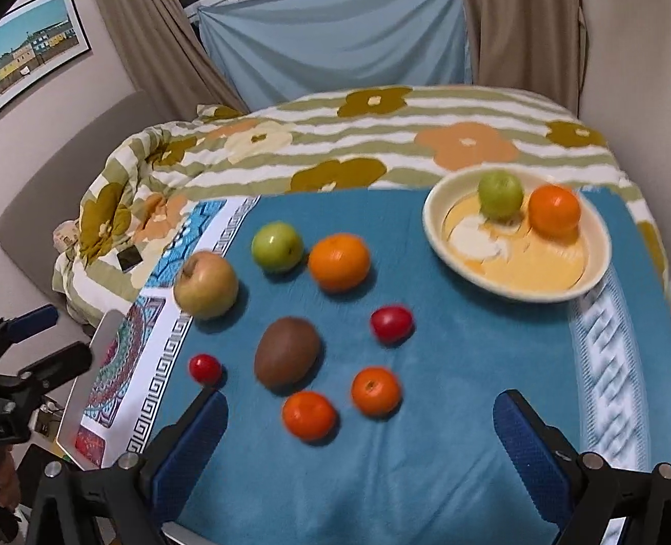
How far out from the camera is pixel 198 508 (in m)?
0.19

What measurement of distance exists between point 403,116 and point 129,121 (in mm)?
1331

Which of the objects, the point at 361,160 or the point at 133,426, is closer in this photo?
the point at 133,426

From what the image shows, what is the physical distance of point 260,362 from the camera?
239 mm

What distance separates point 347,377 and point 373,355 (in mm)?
29

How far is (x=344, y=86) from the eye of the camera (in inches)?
56.00

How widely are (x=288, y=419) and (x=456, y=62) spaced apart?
1636mm

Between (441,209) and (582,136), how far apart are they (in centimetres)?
81.7

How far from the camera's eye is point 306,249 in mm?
357

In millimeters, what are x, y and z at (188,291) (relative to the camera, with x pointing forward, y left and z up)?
(281, 142, -16)

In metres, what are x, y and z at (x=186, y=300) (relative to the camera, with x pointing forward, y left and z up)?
(0.282, 0.146, -0.025)

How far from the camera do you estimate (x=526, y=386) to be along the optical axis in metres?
0.20

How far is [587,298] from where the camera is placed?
0.750ft

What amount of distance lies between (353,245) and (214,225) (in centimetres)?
25.9

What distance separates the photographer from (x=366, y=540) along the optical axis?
6.14 inches

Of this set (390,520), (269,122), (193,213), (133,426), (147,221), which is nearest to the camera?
(390,520)

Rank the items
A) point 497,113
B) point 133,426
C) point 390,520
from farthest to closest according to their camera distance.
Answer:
point 497,113 → point 133,426 → point 390,520

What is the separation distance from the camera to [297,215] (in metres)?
0.41

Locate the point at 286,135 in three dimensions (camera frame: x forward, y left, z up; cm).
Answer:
(103.0, 17.7, 48.5)

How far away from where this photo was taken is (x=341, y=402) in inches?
9.14

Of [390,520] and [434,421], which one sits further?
[434,421]

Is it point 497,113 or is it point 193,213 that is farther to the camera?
point 497,113

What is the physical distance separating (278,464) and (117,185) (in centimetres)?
109.3
